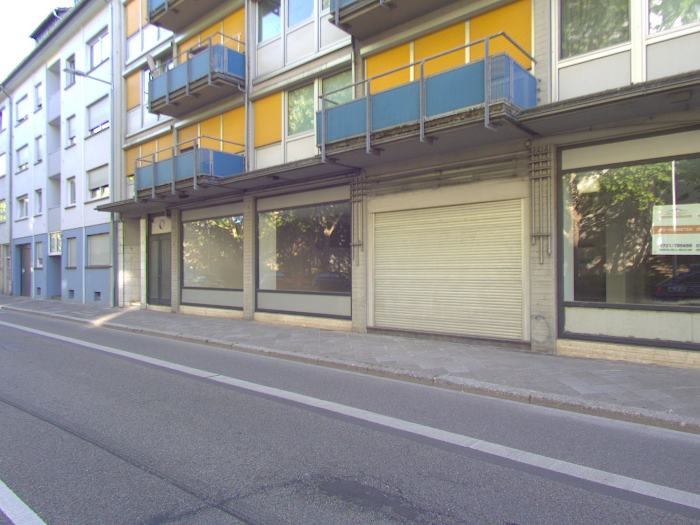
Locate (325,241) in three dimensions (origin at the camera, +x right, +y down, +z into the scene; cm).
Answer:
(-109, -90, 2101)

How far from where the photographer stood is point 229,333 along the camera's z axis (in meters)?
11.2

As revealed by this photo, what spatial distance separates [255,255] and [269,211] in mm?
1294

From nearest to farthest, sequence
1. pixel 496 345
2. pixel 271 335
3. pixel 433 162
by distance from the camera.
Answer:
pixel 496 345 < pixel 433 162 < pixel 271 335

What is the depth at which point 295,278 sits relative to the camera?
1964 cm

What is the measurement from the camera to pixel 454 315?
9137 millimetres

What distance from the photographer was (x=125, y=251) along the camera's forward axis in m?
18.4

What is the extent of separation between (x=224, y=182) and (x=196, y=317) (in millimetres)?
4707

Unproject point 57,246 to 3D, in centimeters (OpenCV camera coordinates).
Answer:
(-1451, -77, 2340)

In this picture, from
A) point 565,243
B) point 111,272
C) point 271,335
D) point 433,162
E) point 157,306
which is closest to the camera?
point 565,243

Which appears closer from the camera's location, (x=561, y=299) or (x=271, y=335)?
(x=561, y=299)

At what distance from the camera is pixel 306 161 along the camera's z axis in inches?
406

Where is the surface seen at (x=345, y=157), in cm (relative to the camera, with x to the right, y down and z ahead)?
(-9, -203, 946)

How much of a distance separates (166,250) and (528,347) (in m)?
12.5

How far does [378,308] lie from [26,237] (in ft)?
82.7

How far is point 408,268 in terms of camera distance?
9800mm

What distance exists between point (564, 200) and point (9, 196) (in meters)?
32.6

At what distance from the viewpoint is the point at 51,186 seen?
80.8ft

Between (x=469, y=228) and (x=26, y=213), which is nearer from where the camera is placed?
(x=469, y=228)

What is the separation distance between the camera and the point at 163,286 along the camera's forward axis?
16439 millimetres

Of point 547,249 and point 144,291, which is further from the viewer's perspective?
point 144,291

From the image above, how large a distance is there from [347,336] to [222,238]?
8362mm

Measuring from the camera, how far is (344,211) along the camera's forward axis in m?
12.8
